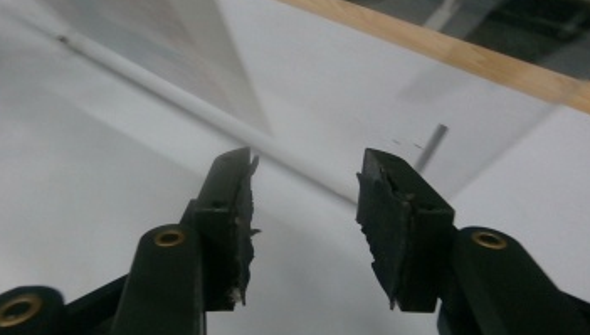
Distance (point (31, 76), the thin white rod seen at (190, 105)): 0.144 meters
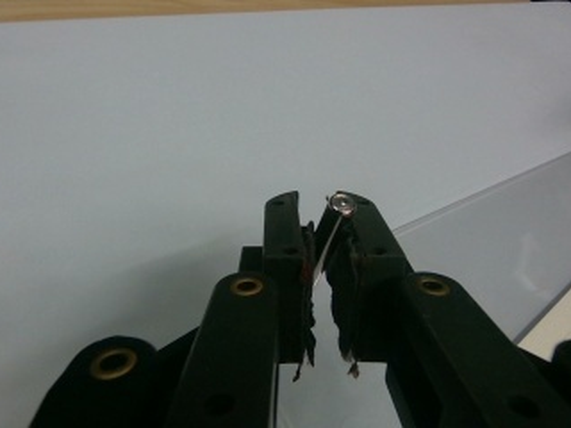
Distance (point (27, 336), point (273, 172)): 0.113 meters
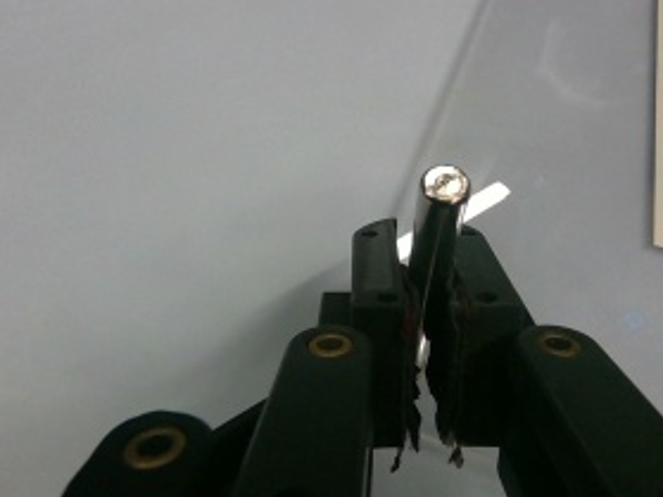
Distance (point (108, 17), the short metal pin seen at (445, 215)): 0.172 meters
